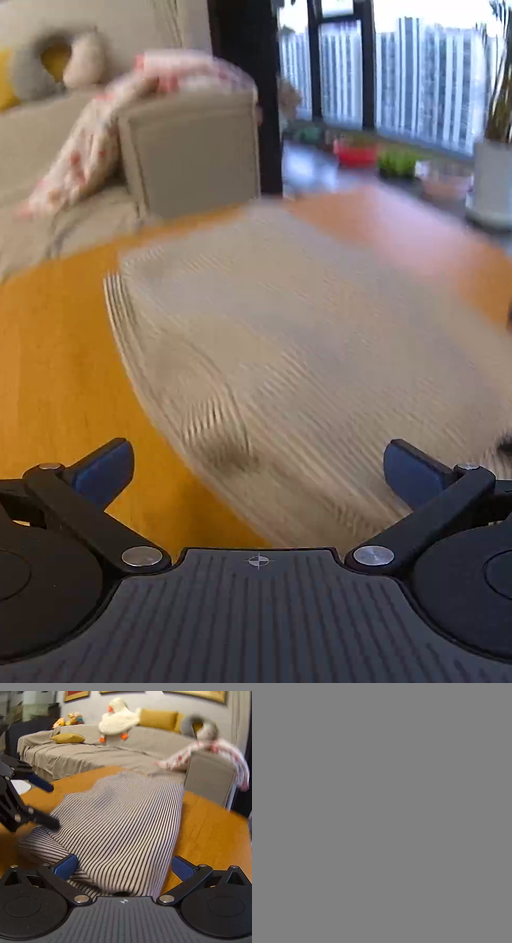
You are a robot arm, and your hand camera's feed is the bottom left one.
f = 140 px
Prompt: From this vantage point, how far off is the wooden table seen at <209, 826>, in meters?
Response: Estimated at 0.280 meters.

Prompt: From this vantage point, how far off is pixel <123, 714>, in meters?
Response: Estimated at 1.310 meters.

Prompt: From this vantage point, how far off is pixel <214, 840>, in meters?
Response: Estimated at 0.242 meters.

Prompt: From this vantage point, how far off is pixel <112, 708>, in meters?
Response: Estimated at 1.366 meters.

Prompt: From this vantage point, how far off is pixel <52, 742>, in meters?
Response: Estimated at 1.558 meters.

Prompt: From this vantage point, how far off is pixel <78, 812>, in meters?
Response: Estimated at 0.190 meters.

